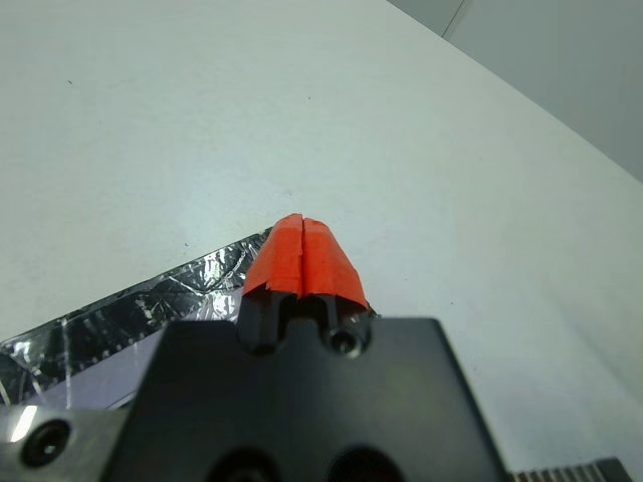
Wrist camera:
the spot at x=529, y=32 distance from viewpoint:
16 in
the spot at x=570, y=242 distance from viewpoint:
9 in
the spot at x=48, y=36 distance from viewpoint:
7 in
the spot at x=122, y=20 distance from viewpoint:
8 in
